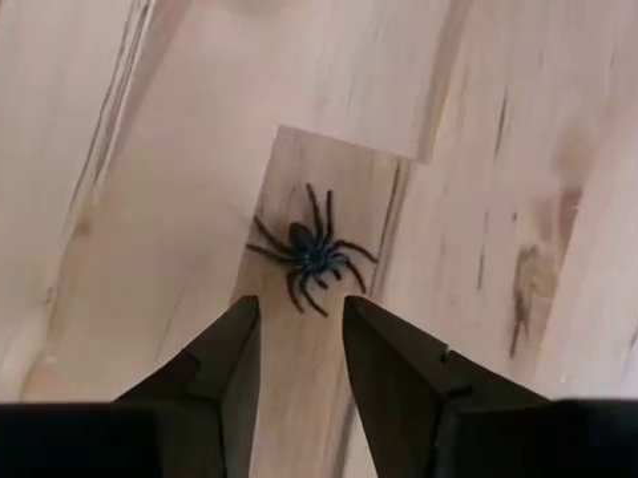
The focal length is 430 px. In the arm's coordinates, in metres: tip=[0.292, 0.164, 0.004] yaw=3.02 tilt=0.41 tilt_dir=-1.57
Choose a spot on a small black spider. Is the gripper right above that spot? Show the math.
Small black spider: pixel (314, 254)
Spot straight below the gripper: (307, 307)
Offset right in the image ≈ 0.001 m
Offset up in the image ≈ 0.015 m
Image right, in the arm's axes = (cos(yaw), sin(yaw)) = (cos(3.02), sin(3.02)) = (-0.993, 0.121)
Image up, in the arm's axes = (-sin(yaw), cos(yaw)) = (-0.121, -0.993)
Move = offset right × image right + offset up × image up = 0.001 × (-0.993, 0.121) + 0.015 × (-0.121, -0.993) = (-0.003, -0.015) m
Goal = tip + move = (0.292, 0.164) + (-0.003, -0.015) = (0.289, 0.149) m
Length of the move = √((-0.003)² + (-0.015)²) = 0.015 m
Lined up (within 0.02 m)? 0.015 < 0.02, so yes
